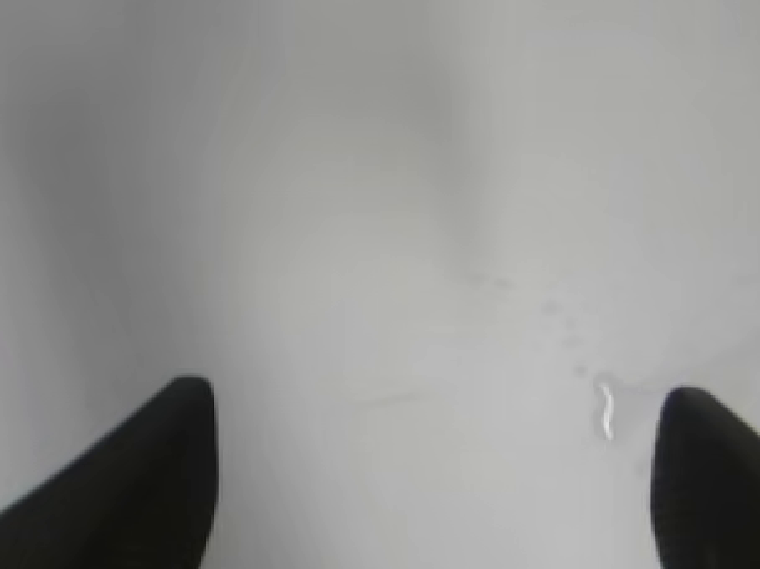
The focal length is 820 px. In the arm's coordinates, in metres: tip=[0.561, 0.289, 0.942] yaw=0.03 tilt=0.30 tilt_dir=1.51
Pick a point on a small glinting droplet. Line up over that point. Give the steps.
Small glinting droplet: at (608, 407)
Spot straight below the gripper: (424, 271)
Gap right in the picture ≈ 0.063 m
Gap up in the picture ≈ -0.046 m
Picture right, in the arm's axes = (cos(yaw), sin(yaw)) = (cos(0.03), sin(0.03)) = (1.000, 0.030)
Picture up, in the arm's axes = (-sin(yaw), cos(yaw)) = (-0.030, 1.000)
Move = gap right * picture right + gap up * picture up = 0.063 * (1.000, 0.030) + (-0.046) * (-0.030, 1.000) = (0.064, -0.044) m
New position = tip + move = (0.561, 0.289) + (0.064, -0.044) = (0.625, 0.245) m
Length of the move = sqrt(0.064^2 + (-0.044)^2) = 0.078 m
Lined up already (within 0.02 m)? 0.078 >= 0.02, so no
